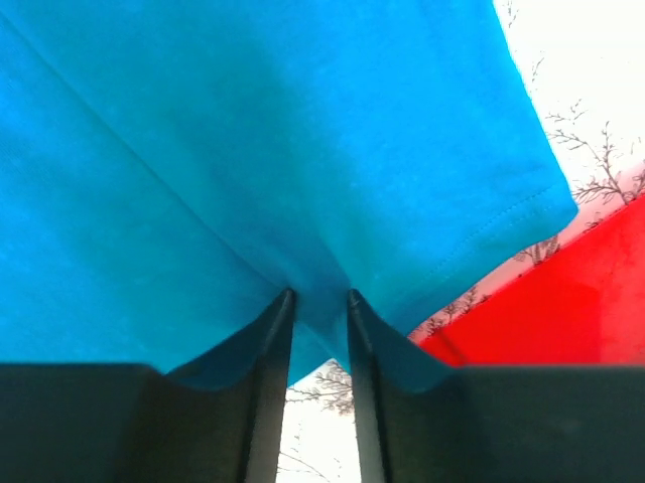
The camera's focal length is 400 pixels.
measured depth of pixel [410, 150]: 141 millimeters
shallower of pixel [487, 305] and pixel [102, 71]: Pixel [102, 71]
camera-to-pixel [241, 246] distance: 138 millimeters
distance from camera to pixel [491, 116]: 144 millimeters
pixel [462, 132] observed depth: 143 millimeters
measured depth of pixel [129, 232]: 125 millimeters
